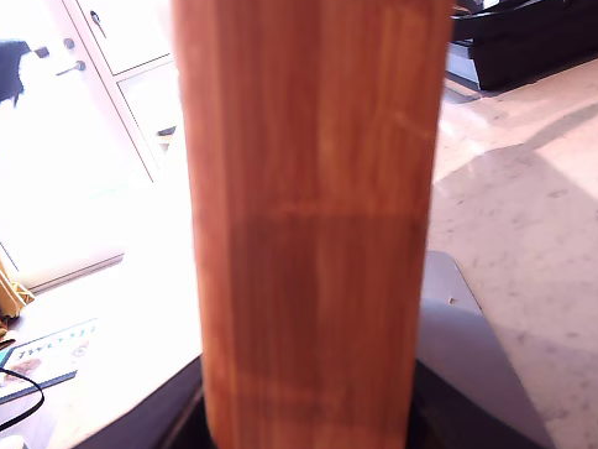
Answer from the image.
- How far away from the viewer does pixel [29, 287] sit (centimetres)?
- I'd say 304 cm.
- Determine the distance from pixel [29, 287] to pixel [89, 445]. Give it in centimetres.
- Looks like 330 cm.
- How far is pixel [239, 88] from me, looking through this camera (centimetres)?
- I'd estimate 7 cm.
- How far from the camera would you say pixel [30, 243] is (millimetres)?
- Its depth is about 2969 mm.
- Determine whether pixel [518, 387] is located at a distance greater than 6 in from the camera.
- Yep.
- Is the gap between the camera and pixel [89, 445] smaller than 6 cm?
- Nope.
